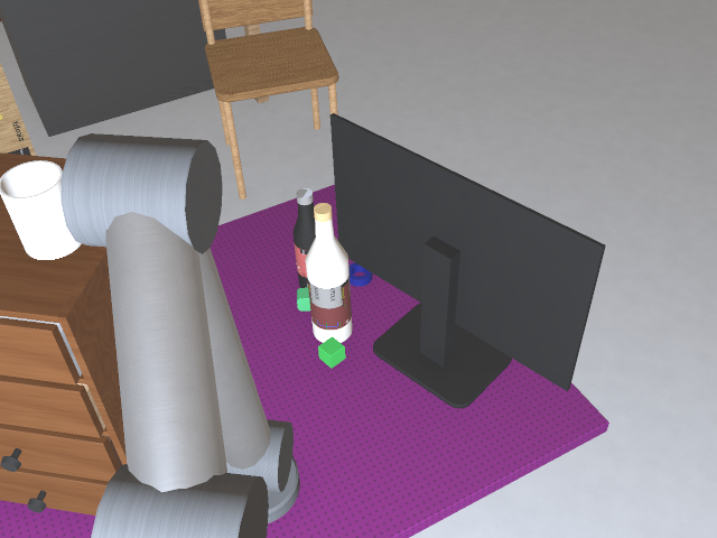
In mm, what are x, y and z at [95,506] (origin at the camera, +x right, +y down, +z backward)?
(-404, 364, -1199)

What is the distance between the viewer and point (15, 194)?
3.156 ft

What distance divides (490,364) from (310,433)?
348mm

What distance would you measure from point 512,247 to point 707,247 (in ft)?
6.13

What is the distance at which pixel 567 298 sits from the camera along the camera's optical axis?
3.720 feet

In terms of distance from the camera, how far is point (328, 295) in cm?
138.6

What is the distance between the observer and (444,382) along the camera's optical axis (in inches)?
54.78

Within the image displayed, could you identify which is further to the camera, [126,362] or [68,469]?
[68,469]

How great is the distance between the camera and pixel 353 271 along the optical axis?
5.279 ft

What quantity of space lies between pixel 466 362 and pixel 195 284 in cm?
82.6

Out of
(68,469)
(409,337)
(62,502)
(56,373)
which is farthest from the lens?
(409,337)

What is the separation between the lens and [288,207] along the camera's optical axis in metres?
1.78

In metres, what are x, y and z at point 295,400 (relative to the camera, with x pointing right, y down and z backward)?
(-0.112, 0.234, -1.386)

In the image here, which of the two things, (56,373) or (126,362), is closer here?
(126,362)

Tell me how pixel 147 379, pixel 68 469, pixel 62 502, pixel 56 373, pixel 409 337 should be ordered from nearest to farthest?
pixel 147 379, pixel 56 373, pixel 68 469, pixel 62 502, pixel 409 337

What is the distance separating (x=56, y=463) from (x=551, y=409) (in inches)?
31.70

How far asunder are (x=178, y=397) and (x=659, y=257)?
239.2 centimetres

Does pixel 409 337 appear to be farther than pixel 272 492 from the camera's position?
Yes

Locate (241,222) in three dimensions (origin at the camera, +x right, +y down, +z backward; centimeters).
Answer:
(-26.2, -10.4, -174.5)

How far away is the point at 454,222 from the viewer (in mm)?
1217

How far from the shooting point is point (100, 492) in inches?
45.85

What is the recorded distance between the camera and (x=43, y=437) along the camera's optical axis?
3.545 feet

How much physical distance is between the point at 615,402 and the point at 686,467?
25.9 centimetres
